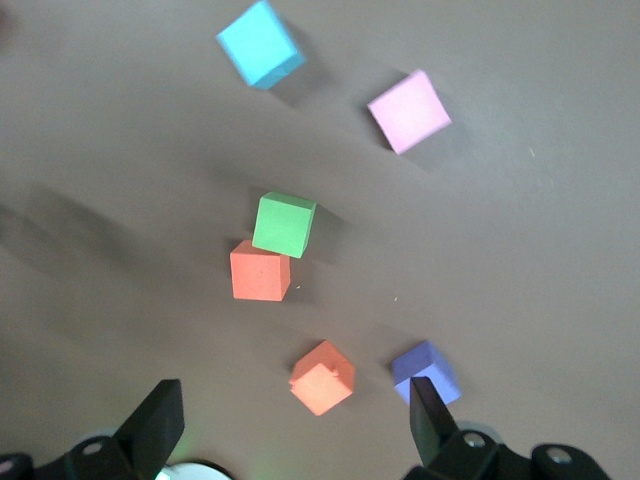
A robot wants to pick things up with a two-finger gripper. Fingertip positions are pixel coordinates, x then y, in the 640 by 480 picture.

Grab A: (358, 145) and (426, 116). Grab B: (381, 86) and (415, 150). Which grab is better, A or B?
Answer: B

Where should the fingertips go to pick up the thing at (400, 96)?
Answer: [[374, 134], [441, 91]]

